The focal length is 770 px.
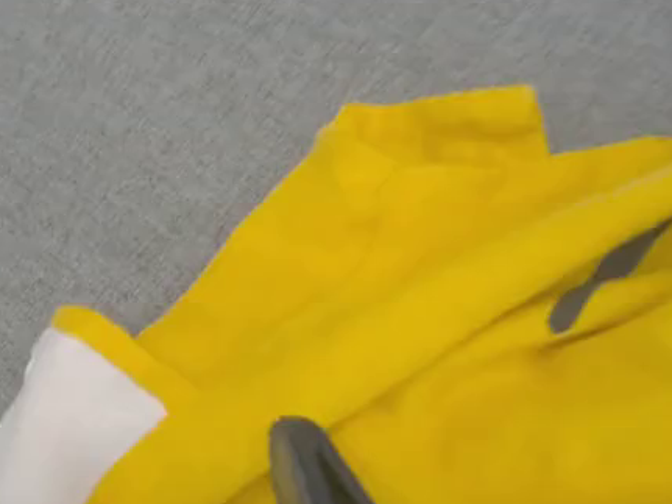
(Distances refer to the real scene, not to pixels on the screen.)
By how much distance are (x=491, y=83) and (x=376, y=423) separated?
7.2cm

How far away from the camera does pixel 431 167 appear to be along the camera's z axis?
157 millimetres

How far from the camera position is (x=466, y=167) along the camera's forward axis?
0.158 meters

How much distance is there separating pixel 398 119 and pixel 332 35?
0.034m

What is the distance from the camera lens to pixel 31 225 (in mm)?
179

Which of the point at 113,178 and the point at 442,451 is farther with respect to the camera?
the point at 113,178

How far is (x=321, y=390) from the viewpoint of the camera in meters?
0.131

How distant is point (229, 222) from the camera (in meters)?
0.168

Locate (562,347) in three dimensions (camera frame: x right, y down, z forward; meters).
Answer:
(0.036, 0.016, 0.143)

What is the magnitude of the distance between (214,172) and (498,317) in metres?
0.068

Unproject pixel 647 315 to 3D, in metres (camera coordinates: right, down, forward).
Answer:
(0.048, 0.011, 0.144)

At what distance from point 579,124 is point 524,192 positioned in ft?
0.059

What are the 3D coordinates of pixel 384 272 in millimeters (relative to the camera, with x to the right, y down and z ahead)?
(8, 4, 152)

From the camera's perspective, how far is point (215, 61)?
0.187 metres

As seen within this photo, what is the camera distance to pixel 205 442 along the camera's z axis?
0.125 m

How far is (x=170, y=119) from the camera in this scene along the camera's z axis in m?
0.183

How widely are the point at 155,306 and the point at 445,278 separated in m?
0.059

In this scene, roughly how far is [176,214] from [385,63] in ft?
0.172

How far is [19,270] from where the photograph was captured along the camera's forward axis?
0.174 meters

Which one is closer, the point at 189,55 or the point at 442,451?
the point at 442,451

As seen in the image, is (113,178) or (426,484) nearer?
(426,484)
